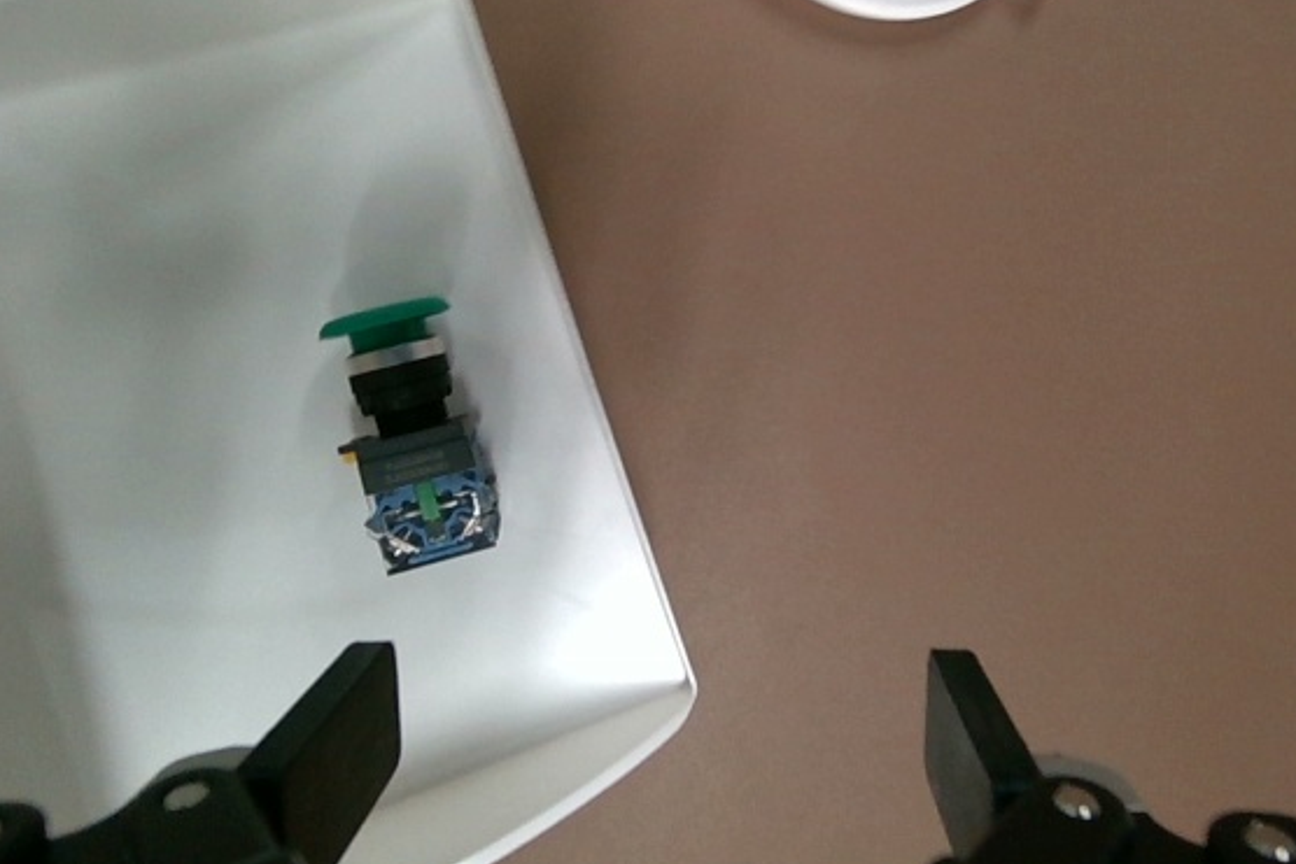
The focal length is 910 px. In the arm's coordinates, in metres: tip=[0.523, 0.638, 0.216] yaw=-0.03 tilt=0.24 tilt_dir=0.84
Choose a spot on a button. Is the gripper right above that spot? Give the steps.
Button: at (406, 434)
Spot straight below the gripper: (629, 548)
Error right in the picture: about -0.069 m
Error up in the picture: about 0.040 m
Picture right, in the arm's axes = (cos(yaw), sin(yaw)) = (cos(-0.03), sin(-0.03)) = (1.000, -0.030)
Picture up, in the arm's axes = (-sin(yaw), cos(yaw)) = (0.030, 1.000)
Move = error right * picture right + error up * picture up = -0.069 * (1.000, -0.030) + 0.040 * (0.030, 1.000) = (-0.068, 0.042) m
Goal = tip + move = (0.523, 0.638) + (-0.068, 0.042) = (0.455, 0.680) m
Length of the move = sqrt((-0.068)^2 + 0.042^2) = 0.080 m
Lined up (within 0.02 m)? 0.080 >= 0.02, so no
